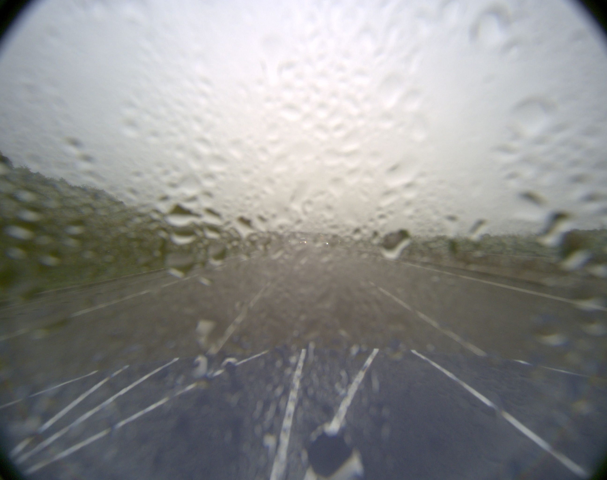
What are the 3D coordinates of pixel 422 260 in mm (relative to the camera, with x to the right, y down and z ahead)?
(7213, 1096, 13082)

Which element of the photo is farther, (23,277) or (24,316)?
(23,277)

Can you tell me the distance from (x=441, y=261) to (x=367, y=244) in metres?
15.6

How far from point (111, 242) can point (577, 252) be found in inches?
875

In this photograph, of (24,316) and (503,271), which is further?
(503,271)

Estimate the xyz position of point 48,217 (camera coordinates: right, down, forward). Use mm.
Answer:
(-17239, -1699, 14325)

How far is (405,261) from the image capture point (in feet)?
48.1

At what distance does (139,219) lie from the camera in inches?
1178

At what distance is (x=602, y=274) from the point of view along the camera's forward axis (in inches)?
205

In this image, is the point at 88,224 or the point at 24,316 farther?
the point at 88,224

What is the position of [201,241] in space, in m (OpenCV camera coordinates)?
(-13.48, -0.14, 27.73)

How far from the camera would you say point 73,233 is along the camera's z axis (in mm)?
13791

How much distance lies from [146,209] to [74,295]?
1547 inches

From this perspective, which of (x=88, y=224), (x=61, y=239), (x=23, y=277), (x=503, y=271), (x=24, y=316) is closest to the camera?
(x=24, y=316)

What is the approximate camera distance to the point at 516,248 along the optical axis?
826 cm

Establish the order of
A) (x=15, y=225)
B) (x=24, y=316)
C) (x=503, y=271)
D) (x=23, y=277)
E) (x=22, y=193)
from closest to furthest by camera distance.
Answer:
(x=24, y=316)
(x=503, y=271)
(x=23, y=277)
(x=15, y=225)
(x=22, y=193)

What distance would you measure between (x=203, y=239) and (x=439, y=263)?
1100 inches

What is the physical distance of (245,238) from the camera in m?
52.2

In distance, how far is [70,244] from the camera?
1262cm

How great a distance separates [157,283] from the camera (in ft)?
29.4

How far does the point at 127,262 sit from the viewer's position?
1421cm

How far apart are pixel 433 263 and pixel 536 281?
527 cm

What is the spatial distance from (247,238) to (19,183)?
34929 millimetres
